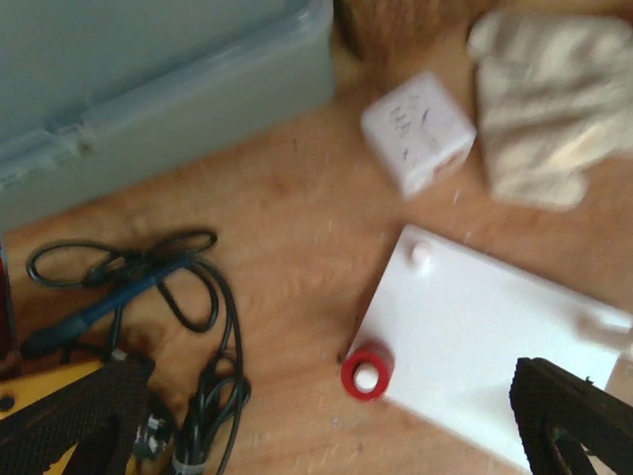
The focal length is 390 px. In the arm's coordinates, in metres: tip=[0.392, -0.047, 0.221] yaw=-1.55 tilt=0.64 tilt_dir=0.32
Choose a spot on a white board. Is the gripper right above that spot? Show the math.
White board: pixel (456, 322)
Going straight down, the gripper lands at: (386, 328)
Offset right in the picture ≈ 0.049 m
Offset up in the picture ≈ 0.004 m
Picture right, in the arm's axes = (cos(yaw), sin(yaw)) = (cos(-1.55), sin(-1.55)) = (0.021, -1.000)
Picture up, in the arm's axes = (-sin(yaw), cos(yaw)) = (1.000, 0.021)
Move = offset right * picture right + offset up * picture up = 0.049 * (0.021, -1.000) + 0.004 * (1.000, 0.021) = (0.005, -0.049) m
Target = tip + move = (0.392, -0.047) + (0.005, -0.049) = (0.397, -0.096) m
Length of the move = sqrt(0.005^2 + (-0.049)^2) = 0.049 m
Lined up (within 0.02 m)? 0.049 >= 0.02, so no
